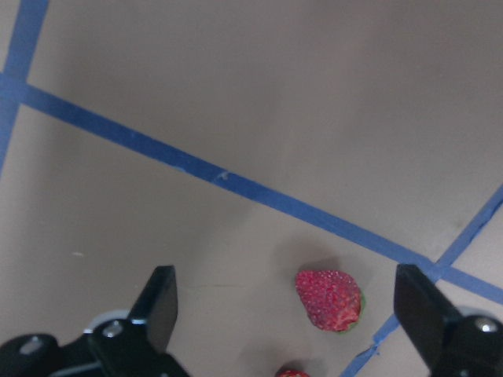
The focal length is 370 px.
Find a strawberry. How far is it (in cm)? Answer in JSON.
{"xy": [328, 294], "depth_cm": 18.9}
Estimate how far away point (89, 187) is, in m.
0.179
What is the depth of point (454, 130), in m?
0.179
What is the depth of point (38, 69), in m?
0.156
